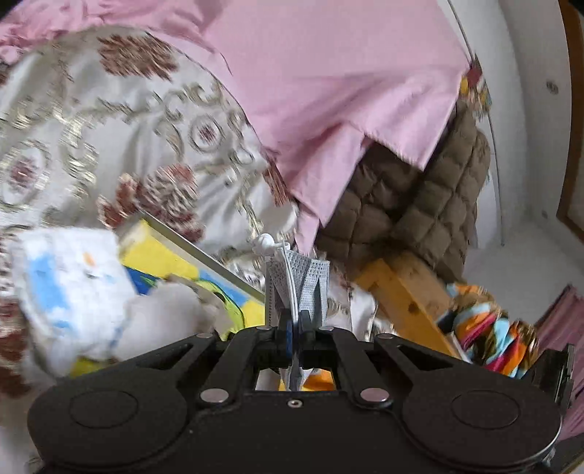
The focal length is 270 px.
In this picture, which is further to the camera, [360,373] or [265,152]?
[265,152]

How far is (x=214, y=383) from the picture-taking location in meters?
0.065

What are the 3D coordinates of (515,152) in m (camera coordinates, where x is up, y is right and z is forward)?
(0.786, 1.733, 1.522)

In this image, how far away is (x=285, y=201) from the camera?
54.9 centimetres

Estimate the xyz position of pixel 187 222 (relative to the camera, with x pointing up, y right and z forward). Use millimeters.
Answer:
(43, -156, 374)

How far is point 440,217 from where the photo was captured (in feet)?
1.952

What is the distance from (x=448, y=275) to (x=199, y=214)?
67.2 cm

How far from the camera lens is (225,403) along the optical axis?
0.187 feet

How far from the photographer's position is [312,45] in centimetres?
67.1

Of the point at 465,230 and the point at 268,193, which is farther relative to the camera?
the point at 465,230

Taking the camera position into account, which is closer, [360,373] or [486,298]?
[360,373]

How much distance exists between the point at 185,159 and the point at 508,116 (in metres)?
1.994

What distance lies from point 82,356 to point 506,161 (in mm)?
2380

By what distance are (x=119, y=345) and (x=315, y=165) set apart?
553mm

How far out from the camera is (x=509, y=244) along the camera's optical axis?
2.328 meters

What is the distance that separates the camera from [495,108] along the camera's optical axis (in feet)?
3.858

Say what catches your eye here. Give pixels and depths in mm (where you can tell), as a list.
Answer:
- bed cover [109, 128]: 259 mm
- grey mask [304, 281]

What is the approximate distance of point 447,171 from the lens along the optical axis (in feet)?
2.010
